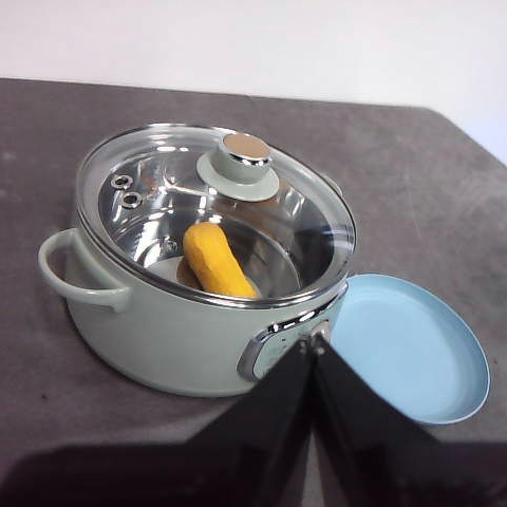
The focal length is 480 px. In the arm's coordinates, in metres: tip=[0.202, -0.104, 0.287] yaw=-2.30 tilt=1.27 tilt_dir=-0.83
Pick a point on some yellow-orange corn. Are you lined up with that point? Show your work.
Yellow-orange corn: at (217, 261)
Spot straight below the gripper: below the picture
Error right in the picture ≈ -0.028 m
Error up in the picture ≈ 0.254 m
Picture right, in the arm's axes = (cos(yaw), sin(yaw)) = (cos(-2.30), sin(-2.30)) = (-0.666, -0.746)
Picture up, in the arm's axes = (-sin(yaw), cos(yaw)) = (0.746, -0.666)
Move = error right × picture right + error up × picture up = -0.028 × (-0.666, -0.746) + 0.254 × (0.746, -0.666) = (0.208, -0.148) m
Goal = tip + move = (0.202, -0.104) + (0.208, -0.148) = (0.410, -0.252) m
Distance to move = √(0.208² + (-0.148)²) = 0.255 m
Lined up (within 0.02 m)? 0.255 ≥ 0.02, so no
